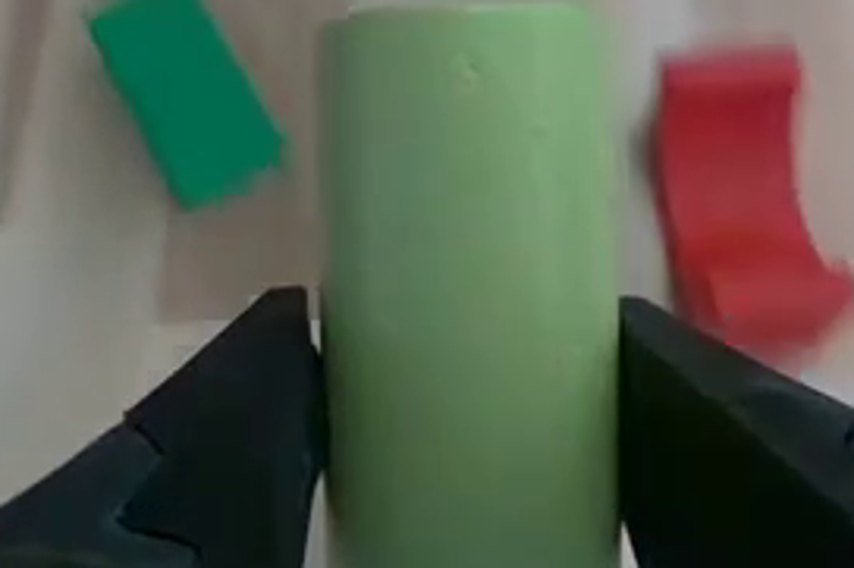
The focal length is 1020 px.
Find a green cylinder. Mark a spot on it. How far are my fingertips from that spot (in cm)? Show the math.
Where the fingertips would meet: pixel (463, 336), depth ≈ 10.9 cm
Green cylinder: pixel (469, 158), depth ≈ 8.8 cm
Forward = object depth - fingertip depth = 8.8 - 10.9 = -2.1 cm
Right of the fingertips ≈ -0.2 cm
Down from the fingertips ≈ -1.9 cm
Straight-line distance = √(forward² + right² + down²) = √((-2.1)² + (-0.2)² + (-1.9)²) = 2.8 cm
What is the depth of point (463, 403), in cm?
8.8
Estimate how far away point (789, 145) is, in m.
0.227
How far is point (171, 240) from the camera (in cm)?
25.6
